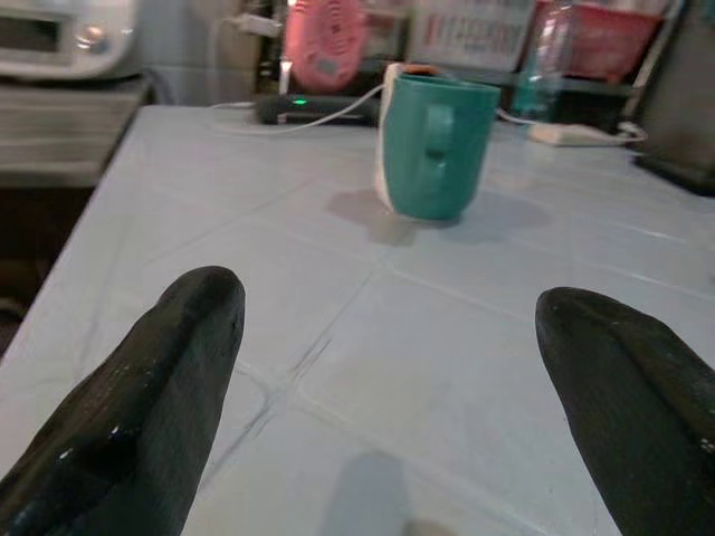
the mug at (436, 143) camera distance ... 0.273m
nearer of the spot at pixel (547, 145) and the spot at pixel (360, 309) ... the spot at pixel (360, 309)
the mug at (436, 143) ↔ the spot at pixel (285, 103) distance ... 0.316m
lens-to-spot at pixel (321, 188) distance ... 0.370m
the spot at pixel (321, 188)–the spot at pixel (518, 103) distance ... 0.497m
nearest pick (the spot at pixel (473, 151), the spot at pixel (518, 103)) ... the spot at pixel (473, 151)
